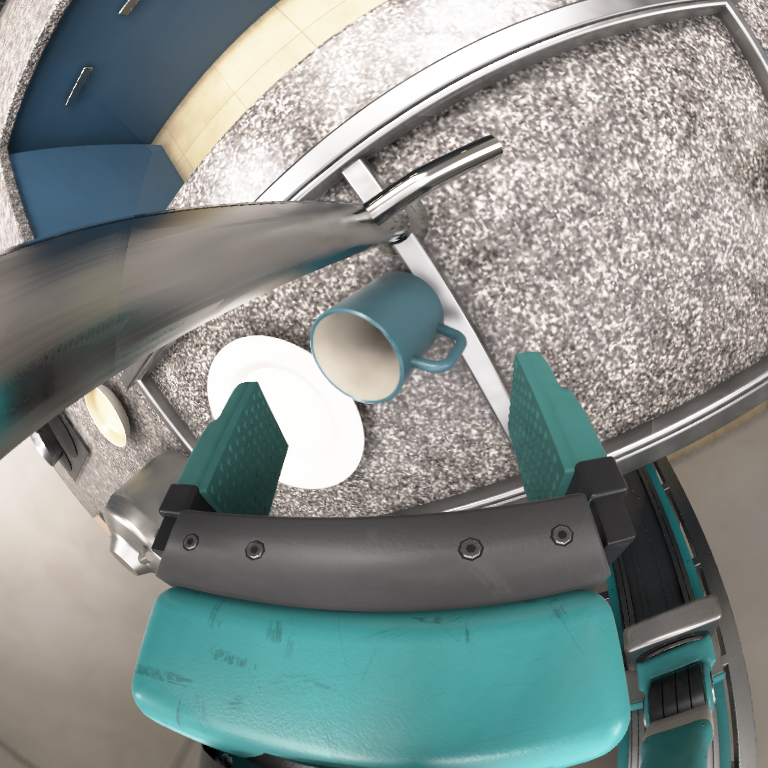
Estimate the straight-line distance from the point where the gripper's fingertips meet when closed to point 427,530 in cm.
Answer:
7.3

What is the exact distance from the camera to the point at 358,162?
1.005ft

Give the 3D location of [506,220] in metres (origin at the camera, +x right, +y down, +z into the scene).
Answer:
(0.129, -0.172, 0.317)

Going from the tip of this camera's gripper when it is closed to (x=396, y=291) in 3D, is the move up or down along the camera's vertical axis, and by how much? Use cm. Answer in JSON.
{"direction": "up", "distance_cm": 9.5}

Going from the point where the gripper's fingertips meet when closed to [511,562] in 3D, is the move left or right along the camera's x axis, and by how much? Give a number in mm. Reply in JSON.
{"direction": "right", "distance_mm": 21}

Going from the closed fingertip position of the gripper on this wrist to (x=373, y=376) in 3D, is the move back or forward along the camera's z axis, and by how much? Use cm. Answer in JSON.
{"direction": "forward", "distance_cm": 23.0}

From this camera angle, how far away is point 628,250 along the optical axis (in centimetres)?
28.9

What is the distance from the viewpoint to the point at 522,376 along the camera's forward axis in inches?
4.18

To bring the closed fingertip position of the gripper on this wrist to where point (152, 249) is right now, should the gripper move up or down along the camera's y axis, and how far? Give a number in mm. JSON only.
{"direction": "up", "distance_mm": 40}

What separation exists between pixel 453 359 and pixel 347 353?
4.86 inches

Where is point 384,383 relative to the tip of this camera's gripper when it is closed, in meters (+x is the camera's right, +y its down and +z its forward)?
(-0.001, -0.009, 0.217)

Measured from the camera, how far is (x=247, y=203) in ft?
0.360

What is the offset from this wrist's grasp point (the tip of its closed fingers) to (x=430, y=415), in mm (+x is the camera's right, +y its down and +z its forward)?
(61, 34, 323)

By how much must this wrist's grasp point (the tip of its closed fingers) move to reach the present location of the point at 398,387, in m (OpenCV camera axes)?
(0.011, -0.005, 0.168)

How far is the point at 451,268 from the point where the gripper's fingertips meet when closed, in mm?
274

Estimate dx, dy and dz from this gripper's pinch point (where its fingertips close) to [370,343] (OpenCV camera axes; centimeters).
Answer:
(-1.7, -5.5, 26.1)

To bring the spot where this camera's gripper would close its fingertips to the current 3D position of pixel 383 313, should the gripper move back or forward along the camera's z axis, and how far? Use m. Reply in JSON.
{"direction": "forward", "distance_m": 0.151}

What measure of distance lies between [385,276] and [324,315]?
0.296 ft

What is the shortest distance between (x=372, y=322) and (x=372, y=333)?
12.9 cm

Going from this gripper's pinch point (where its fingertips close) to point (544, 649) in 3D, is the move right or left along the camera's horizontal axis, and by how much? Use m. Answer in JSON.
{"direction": "right", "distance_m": 0.024}
